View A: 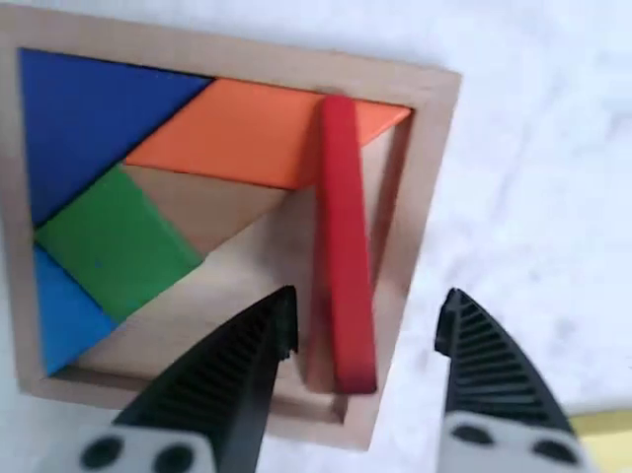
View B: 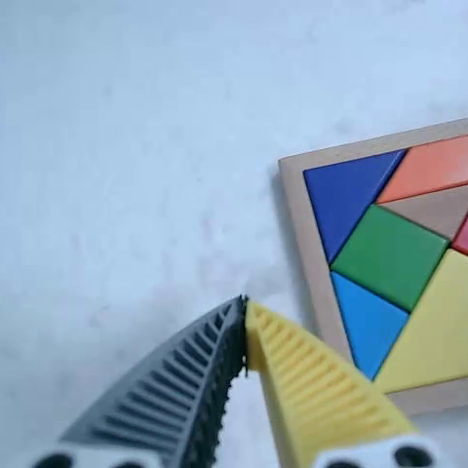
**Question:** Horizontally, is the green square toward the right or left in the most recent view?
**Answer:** right

